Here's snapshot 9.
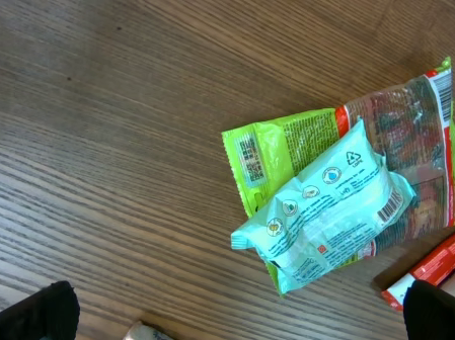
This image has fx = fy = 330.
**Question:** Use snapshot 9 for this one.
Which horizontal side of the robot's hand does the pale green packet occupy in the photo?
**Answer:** Right

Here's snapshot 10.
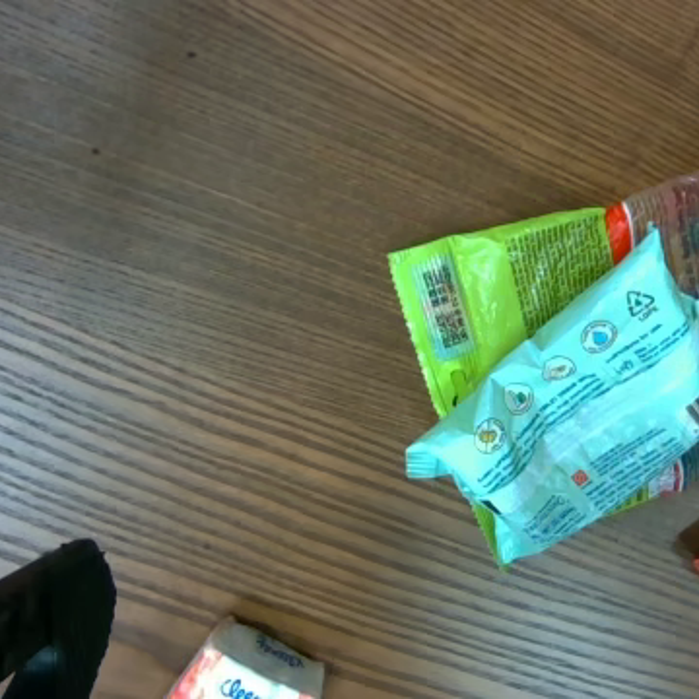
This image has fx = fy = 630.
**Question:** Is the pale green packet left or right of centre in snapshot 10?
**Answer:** Right

